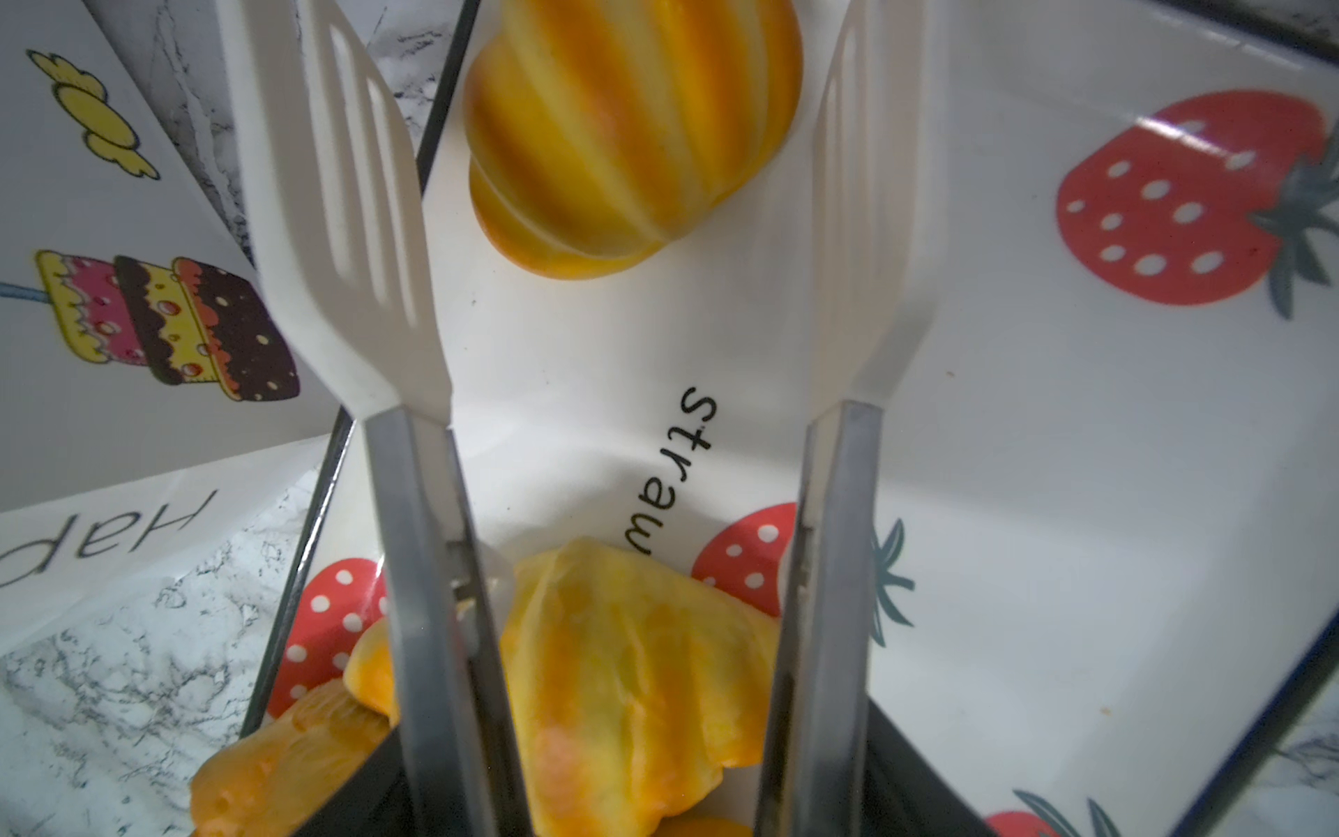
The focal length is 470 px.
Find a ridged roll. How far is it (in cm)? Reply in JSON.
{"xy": [630, 131], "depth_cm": 9.7}
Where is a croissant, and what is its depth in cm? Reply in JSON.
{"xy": [623, 689], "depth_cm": 11.3}
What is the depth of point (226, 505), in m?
0.147
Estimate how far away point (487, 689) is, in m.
0.070
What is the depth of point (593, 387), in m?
0.149
